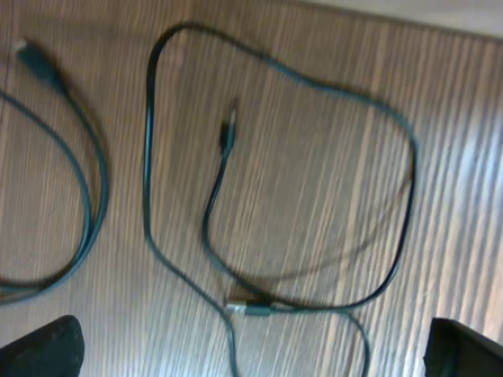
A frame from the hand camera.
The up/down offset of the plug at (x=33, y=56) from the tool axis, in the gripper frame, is 6.0 cm up.
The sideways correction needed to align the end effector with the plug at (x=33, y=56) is 13.9 cm to the left.
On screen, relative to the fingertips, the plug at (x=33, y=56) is higher.
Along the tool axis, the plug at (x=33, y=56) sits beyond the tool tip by 16.2 cm.
